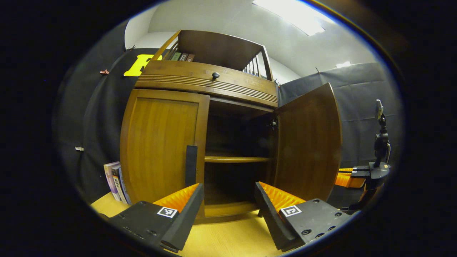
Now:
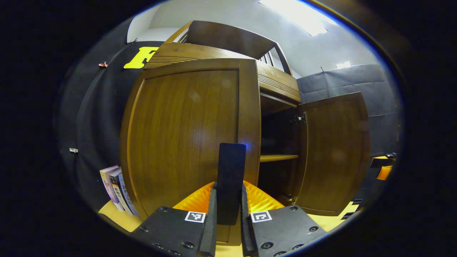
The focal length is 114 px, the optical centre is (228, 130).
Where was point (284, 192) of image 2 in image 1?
hidden
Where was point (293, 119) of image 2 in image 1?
[269, 124]
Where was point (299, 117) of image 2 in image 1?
[273, 122]
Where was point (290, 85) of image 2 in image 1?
[267, 90]
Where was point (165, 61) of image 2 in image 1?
[150, 79]
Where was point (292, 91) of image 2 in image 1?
[268, 96]
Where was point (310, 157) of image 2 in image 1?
[281, 160]
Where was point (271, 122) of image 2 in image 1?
[253, 126]
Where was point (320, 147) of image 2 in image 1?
[291, 152]
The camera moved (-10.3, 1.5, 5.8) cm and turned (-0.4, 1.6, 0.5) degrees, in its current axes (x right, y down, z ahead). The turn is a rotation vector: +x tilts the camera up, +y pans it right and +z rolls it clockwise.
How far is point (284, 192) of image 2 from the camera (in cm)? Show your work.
Same point in image 1: hidden, so can't triangulate
Estimated depth ≈ 38.7 cm
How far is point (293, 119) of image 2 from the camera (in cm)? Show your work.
Same point in image 1: (269, 124)
Lens distortion: too large to triangulate
Estimated depth ≈ 41.1 cm
